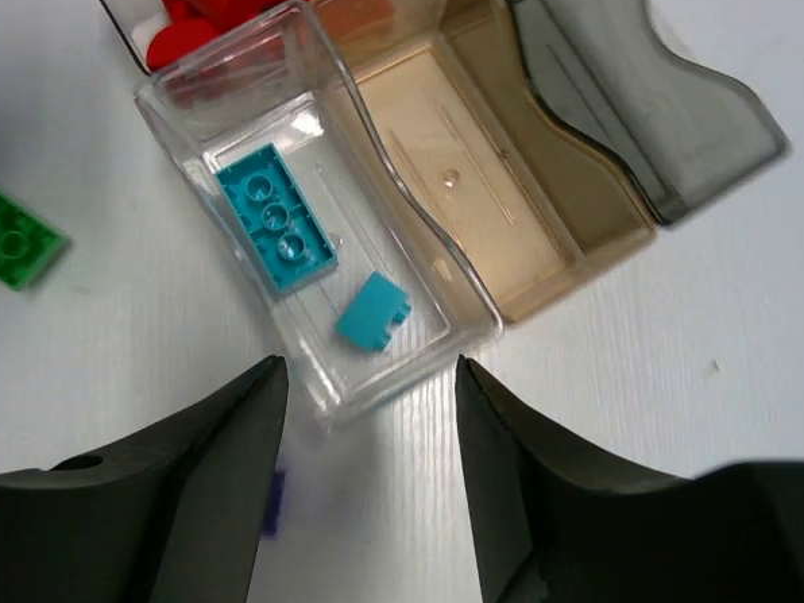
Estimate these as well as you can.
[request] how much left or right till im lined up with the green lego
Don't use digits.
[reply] Seventeen centimetres to the left.
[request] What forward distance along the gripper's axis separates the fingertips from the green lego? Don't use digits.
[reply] Nine centimetres.
